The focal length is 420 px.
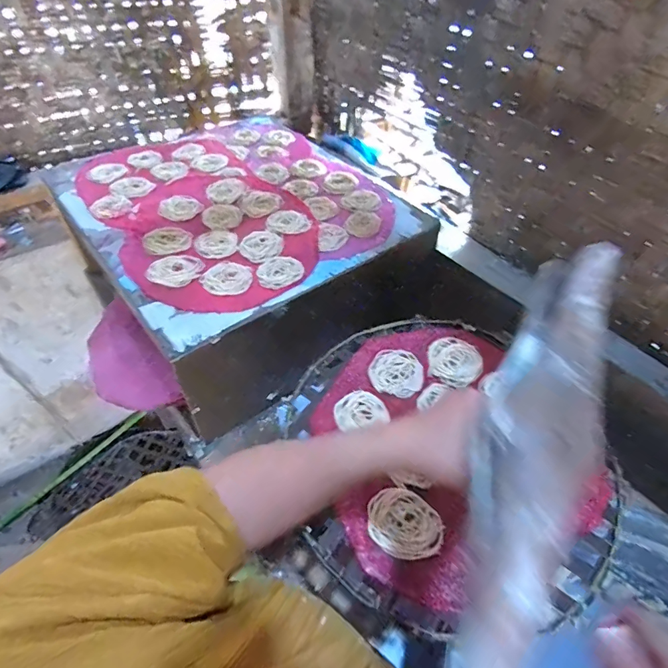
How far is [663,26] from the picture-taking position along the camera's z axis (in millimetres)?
530

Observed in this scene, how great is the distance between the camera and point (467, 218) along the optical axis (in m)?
1.051

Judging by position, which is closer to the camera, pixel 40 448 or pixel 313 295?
pixel 313 295

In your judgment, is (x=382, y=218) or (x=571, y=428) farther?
(x=382, y=218)

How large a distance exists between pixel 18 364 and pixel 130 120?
72.6 cm

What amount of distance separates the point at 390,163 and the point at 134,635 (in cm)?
121.7

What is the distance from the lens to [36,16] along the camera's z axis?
0.908 metres

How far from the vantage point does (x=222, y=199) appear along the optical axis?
30.96 inches

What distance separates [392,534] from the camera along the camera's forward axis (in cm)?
43.3

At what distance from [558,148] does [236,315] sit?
0.622 metres

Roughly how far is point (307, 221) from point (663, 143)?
54.1cm

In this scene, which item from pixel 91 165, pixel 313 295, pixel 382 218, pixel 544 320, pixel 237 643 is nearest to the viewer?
pixel 237 643

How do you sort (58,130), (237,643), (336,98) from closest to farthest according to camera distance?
(237,643)
(58,130)
(336,98)

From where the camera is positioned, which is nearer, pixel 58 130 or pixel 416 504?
pixel 416 504

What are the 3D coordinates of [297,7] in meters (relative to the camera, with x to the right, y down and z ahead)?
(-0.091, -0.825, 1.067)

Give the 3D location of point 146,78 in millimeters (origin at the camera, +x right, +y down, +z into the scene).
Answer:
(-479, -652, 1079)

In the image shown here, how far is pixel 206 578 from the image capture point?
26.8 cm

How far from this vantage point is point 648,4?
535 mm

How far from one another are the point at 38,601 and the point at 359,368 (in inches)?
16.70

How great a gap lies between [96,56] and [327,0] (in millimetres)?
572

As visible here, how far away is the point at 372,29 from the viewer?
0.979 m

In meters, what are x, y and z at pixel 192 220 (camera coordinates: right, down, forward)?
(-0.250, -0.200, 0.744)

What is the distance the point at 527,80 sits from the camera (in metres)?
0.731
